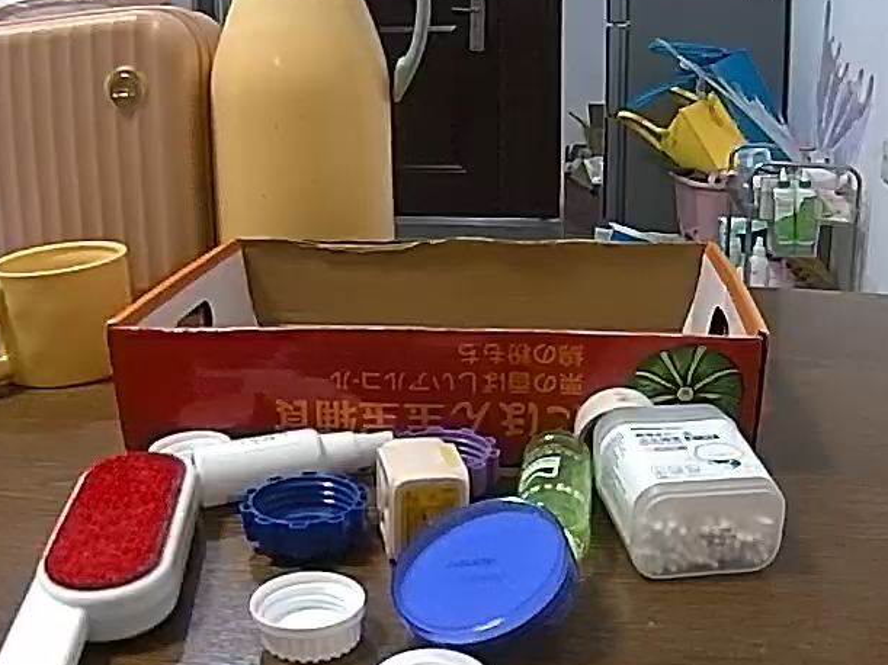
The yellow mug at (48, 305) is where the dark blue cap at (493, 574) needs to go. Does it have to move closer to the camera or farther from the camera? farther
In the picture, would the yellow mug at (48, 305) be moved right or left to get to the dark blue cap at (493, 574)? right
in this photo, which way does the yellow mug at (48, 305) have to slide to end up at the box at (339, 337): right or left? right
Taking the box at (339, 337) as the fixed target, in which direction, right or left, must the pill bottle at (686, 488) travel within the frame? left
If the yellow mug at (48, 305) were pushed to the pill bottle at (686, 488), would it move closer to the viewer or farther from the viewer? closer
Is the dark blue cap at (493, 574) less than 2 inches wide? no
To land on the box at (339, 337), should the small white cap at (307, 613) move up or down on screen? up
